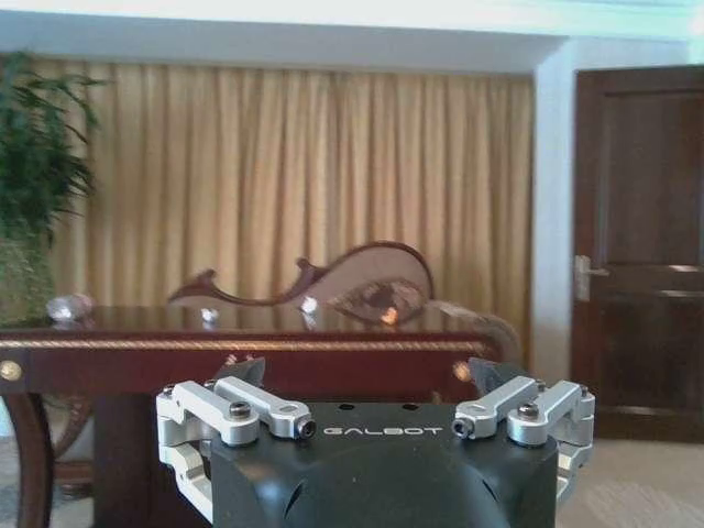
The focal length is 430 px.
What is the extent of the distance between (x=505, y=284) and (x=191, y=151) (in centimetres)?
255.2

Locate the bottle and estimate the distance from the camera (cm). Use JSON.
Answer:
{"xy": [69, 307], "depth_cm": 111.5}

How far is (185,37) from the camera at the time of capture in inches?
101.45

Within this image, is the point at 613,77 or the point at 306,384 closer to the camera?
the point at 306,384

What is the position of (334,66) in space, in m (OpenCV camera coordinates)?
(-0.090, -1.428, 3.060)

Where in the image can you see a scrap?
(309,305)

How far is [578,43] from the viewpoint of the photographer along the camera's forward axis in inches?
97.13

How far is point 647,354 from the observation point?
2.318m

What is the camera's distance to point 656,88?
2.282 meters

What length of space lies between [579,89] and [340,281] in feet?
5.591

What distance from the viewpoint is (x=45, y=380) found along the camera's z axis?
1015mm

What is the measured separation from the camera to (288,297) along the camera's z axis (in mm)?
2615

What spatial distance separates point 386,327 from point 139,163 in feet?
8.869

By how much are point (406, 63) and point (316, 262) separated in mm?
1521

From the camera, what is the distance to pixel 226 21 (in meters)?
2.346

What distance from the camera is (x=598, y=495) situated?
5.889 feet

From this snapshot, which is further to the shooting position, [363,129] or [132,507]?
[363,129]

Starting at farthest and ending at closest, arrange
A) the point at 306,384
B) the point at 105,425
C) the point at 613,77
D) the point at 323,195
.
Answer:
the point at 323,195 > the point at 613,77 > the point at 105,425 > the point at 306,384

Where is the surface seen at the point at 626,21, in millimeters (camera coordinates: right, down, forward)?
(1608, -1416, 2468)
